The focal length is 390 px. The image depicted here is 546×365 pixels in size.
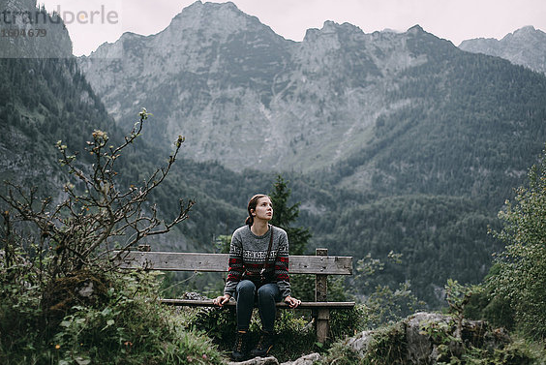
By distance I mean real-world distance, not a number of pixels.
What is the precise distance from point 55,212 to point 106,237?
0.48 metres

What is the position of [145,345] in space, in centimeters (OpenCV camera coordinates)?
(-111, 142, 339)

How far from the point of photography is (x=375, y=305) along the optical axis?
8.07 metres

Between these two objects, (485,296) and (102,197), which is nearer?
(102,197)

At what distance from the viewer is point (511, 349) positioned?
3160 mm

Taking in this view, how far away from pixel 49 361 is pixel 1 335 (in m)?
0.46

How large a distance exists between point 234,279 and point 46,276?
2.19 m

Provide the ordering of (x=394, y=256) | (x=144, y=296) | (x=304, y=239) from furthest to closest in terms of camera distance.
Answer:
(x=304, y=239), (x=394, y=256), (x=144, y=296)

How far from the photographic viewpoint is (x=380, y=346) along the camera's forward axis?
3.91 metres

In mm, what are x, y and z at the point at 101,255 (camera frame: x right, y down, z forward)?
(-1709, 723, 3851)

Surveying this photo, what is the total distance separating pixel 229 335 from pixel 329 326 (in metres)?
1.40

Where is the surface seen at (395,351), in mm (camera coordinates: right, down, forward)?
(1202, 1667, 3864)

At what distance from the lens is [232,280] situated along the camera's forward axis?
4.91 meters

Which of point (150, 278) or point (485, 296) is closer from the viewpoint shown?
point (150, 278)

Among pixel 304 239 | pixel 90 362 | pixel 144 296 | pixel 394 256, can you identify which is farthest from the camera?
pixel 304 239

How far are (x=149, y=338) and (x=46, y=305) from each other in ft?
2.96

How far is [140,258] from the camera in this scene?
19.0ft

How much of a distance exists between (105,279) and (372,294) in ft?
22.8

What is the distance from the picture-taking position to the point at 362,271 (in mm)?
11003

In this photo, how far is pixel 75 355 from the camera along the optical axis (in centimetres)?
306

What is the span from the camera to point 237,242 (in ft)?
16.3

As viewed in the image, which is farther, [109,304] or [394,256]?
[394,256]

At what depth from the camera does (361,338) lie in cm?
420
